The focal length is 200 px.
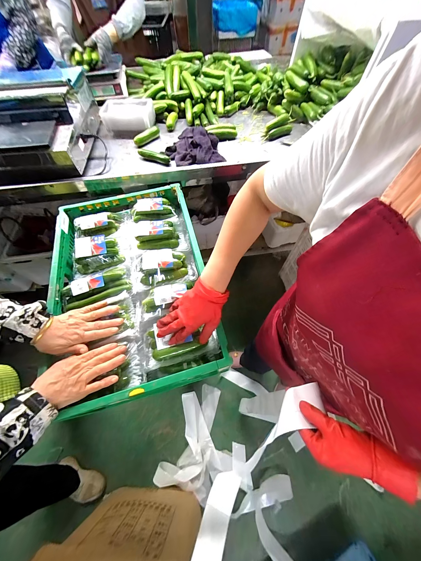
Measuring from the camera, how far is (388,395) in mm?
184

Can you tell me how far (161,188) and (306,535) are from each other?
1571 mm

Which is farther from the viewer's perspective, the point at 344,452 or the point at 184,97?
the point at 184,97

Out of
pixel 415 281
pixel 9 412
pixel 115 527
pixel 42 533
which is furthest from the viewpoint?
pixel 42 533

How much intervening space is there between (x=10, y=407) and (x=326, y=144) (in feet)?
1.94

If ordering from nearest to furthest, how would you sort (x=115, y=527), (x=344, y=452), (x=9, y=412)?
1. (x=344, y=452)
2. (x=9, y=412)
3. (x=115, y=527)

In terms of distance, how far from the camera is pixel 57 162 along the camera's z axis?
2.236 feet

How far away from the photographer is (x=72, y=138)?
2.353 feet

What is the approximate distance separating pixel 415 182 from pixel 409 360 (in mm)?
140

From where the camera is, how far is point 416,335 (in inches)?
6.06

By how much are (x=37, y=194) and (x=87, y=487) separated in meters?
1.26

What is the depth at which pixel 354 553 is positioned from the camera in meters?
0.80

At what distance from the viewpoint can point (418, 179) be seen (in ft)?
0.49

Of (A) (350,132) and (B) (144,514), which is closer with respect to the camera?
(A) (350,132)

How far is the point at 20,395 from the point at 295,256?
1185mm

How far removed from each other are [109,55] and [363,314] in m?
1.60

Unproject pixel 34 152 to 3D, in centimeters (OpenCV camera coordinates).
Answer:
(-57.0, -41.3, 64.0)

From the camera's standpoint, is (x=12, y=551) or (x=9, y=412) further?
(x=12, y=551)

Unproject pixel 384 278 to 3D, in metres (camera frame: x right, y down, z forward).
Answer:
(0.151, -0.002, 0.172)

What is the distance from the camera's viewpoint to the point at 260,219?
15.13 inches

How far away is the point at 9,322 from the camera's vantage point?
1.248ft

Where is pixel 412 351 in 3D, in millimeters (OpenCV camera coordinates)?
(160, 56, 157)

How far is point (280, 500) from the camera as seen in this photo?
911mm
